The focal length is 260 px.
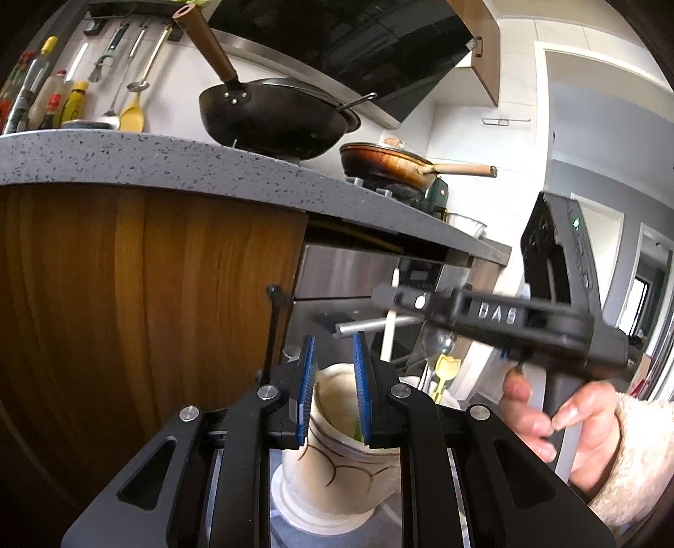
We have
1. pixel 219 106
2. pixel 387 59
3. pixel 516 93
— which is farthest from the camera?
pixel 516 93

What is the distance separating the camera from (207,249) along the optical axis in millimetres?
236

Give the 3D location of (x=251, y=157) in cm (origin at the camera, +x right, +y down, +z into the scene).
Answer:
(-7.6, -10.8, 20.5)

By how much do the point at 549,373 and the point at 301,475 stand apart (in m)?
0.17

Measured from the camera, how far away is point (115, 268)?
17.6 cm

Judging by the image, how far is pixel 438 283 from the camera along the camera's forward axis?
594mm

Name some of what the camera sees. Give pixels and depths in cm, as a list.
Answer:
- frying pan (388, 162): 63.5 cm
- wok (274, 118): 38.9 cm
- holder (337, 476): 11.9 cm
- wooden cupboard door (148, 295): 20.7 cm
- yellow tulip-shaped utensil (445, 369): 23.4 cm

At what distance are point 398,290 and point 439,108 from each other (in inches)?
58.62

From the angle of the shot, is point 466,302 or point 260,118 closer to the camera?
point 466,302

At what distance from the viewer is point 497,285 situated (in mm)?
1005

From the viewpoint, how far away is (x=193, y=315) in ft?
0.81

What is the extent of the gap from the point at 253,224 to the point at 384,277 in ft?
0.83

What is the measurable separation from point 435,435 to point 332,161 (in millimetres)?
1006

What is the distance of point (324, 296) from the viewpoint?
14.35 inches

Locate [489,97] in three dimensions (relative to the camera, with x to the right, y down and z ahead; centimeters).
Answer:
(72.9, -86.6, 85.0)

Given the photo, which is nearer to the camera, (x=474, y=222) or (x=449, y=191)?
(x=474, y=222)

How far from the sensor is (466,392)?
3.527ft

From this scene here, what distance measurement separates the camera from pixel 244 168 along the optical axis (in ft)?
0.67
